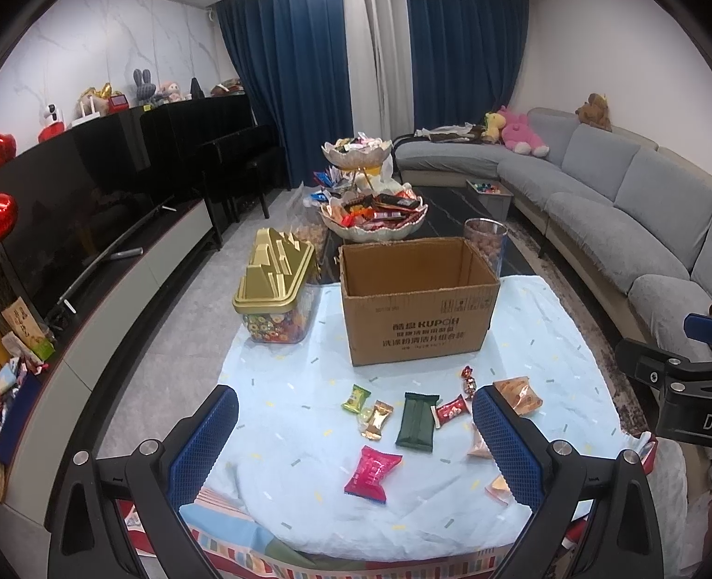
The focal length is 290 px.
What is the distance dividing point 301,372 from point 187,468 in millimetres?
424

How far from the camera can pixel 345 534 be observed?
25.5cm

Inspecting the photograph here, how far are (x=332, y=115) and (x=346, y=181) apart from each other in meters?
1.74

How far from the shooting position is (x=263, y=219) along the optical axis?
7.060 ft

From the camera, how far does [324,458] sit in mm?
346

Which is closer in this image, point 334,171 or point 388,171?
point 388,171

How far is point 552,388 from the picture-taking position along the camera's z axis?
1.251 ft

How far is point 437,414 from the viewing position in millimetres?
374

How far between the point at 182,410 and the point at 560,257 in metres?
1.98

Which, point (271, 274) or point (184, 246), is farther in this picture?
point (184, 246)

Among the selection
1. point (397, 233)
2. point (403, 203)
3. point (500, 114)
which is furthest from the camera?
point (500, 114)

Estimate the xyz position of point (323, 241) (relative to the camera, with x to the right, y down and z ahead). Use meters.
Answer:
(-0.094, -0.139, 0.810)

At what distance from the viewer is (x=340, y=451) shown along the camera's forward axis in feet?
1.16

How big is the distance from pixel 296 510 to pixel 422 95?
9.693 feet

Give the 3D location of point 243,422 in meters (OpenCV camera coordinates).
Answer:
(-0.181, 0.210, 0.395)

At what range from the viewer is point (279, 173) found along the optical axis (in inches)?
99.21

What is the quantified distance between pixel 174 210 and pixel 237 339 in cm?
144.2

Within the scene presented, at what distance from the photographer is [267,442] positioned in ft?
1.21

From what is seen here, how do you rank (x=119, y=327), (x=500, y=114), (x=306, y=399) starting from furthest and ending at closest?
1. (x=500, y=114)
2. (x=119, y=327)
3. (x=306, y=399)

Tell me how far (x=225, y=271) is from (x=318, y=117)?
173.7cm

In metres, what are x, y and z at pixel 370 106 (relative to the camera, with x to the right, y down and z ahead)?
(0.133, -1.704, 2.254)

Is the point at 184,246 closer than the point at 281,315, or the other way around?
the point at 281,315

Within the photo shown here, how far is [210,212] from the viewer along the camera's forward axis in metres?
1.66
